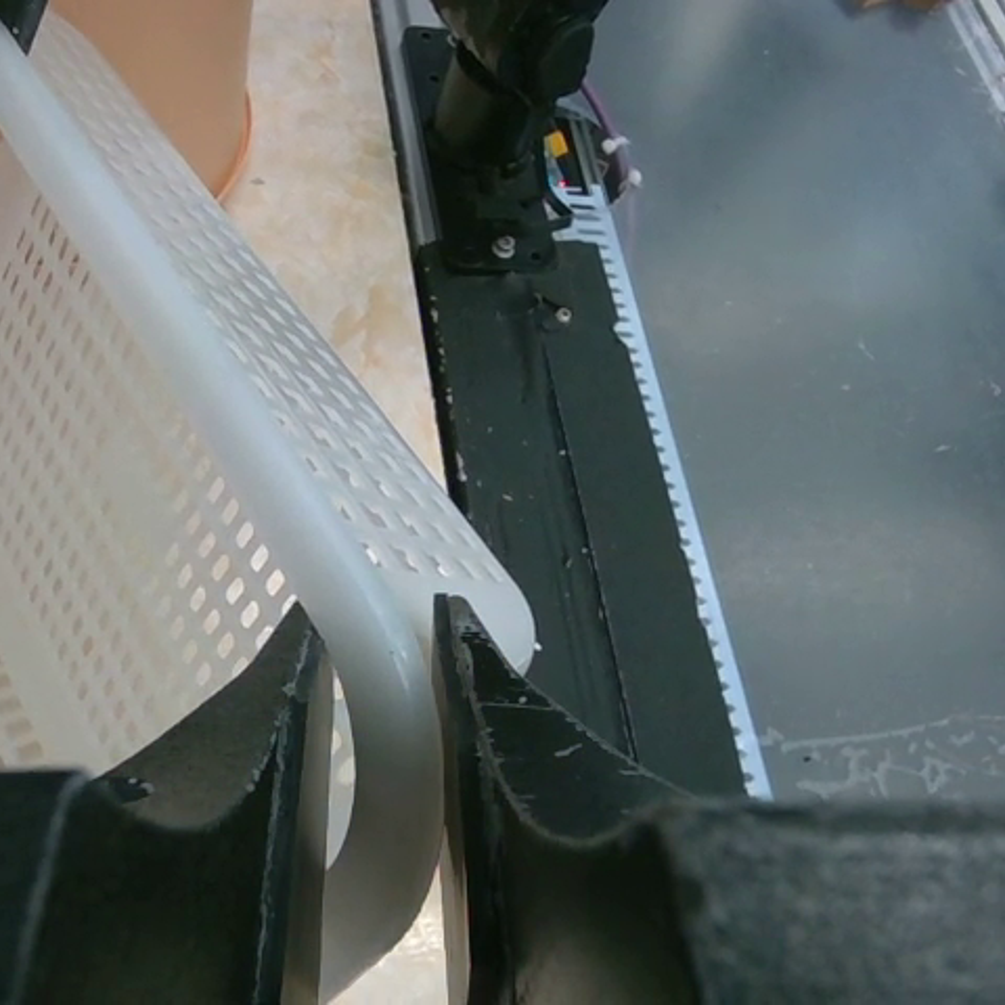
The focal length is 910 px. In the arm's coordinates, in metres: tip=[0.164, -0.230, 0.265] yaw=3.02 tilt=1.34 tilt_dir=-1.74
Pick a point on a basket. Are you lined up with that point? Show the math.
Basket: at (19, 449)
Where the gripper would land, going straight down: (383, 620)
Gap right in the image: about -0.098 m
Gap up in the image: about 0.100 m
Image right, in the arm's axes = (cos(yaw), sin(yaw)) = (cos(3.02), sin(3.02)) = (-0.993, 0.121)
Image up, in the arm's axes = (-sin(yaw), cos(yaw)) = (-0.121, -0.993)
Move = gap right * image right + gap up * image up = -0.098 * (-0.993, 0.121) + 0.100 * (-0.121, -0.993) = (0.085, -0.111) m
Goal = tip + move = (0.164, -0.230) + (0.085, -0.111) = (0.249, -0.341) m
Length of the move = sqrt(0.085^2 + (-0.111)^2) = 0.140 m
Lined up (within 0.02 m)? 0.140 >= 0.02, so no
